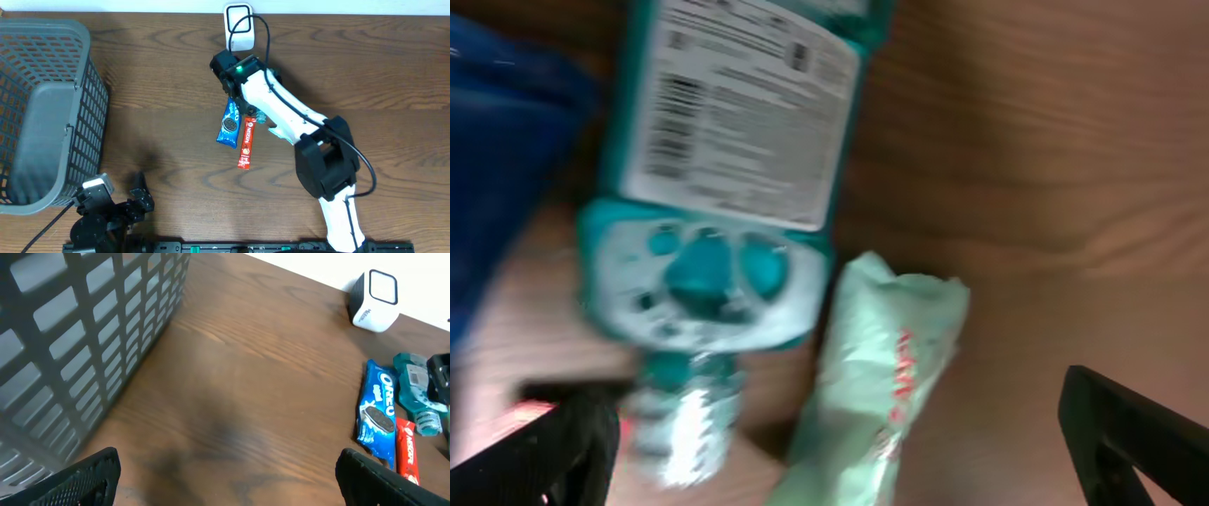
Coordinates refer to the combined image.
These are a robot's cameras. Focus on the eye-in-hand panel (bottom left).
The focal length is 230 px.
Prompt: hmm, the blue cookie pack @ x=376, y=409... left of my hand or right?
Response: right

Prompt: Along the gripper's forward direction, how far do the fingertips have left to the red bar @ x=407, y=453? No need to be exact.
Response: 0.18 metres

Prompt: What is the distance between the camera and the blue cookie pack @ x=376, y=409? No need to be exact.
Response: 0.36 metres

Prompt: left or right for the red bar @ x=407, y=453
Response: right

